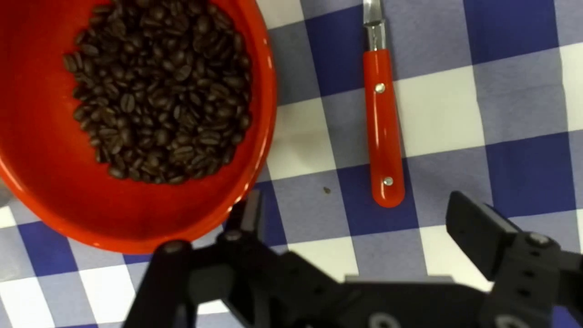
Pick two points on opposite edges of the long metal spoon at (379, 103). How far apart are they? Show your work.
Actual size: about 1.6 cm
Endpoints: (365, 105), (396, 102)
Size in pixels = sqrt((396 - 365)^2 + (105 - 102)^2) = 31 px
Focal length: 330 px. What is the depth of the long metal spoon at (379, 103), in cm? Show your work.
Depth = focal length * actual size / size in pixels = 330 * 1.6 / 31 = 17.0 cm
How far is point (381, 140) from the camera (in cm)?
18.0
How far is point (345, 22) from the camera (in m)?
0.182
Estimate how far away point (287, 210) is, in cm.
20.9
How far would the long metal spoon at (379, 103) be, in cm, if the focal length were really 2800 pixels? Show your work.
Depth = focal length * actual size / size in pixels = 2800 * 1.6 / 31 = 144.5 cm
